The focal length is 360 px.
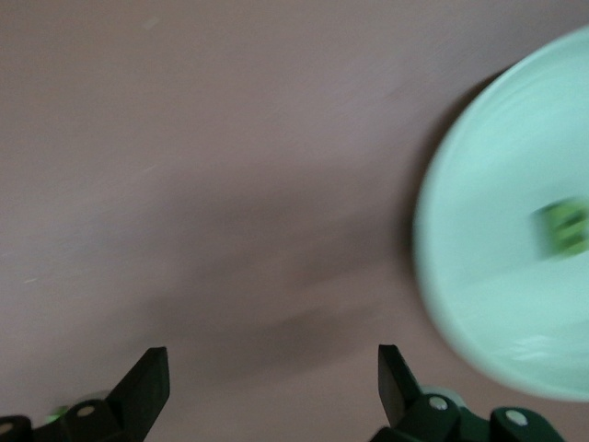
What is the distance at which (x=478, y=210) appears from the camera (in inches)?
7.87

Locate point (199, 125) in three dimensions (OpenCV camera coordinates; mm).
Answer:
(-57, -56, 206)

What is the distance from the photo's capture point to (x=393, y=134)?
0.201 metres

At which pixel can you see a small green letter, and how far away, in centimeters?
(563,226), 19.7 centimeters

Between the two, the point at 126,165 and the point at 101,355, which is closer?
the point at 126,165

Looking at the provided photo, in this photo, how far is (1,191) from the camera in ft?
0.717

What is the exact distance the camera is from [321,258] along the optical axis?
0.707 feet

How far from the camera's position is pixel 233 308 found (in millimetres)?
224

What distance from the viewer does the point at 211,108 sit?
20.4 cm

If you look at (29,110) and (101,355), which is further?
(101,355)

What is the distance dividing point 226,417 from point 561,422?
0.711 ft

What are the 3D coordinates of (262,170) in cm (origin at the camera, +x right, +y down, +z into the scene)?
(-2.0, -3.0, 20.9)

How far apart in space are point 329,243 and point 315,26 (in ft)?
0.400

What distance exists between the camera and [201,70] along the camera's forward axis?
0.659 ft

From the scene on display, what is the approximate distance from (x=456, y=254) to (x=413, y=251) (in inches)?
0.94

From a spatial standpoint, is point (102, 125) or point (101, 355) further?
point (101, 355)

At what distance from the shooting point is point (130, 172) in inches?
8.38

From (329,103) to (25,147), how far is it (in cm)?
18.4
